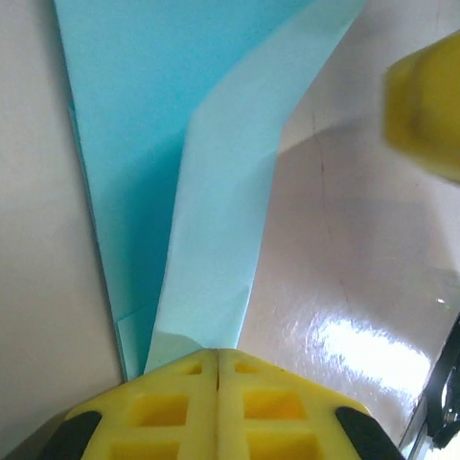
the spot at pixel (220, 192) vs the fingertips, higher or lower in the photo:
higher
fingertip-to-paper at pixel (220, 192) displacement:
1 mm right, 40 mm up and 18 mm forward
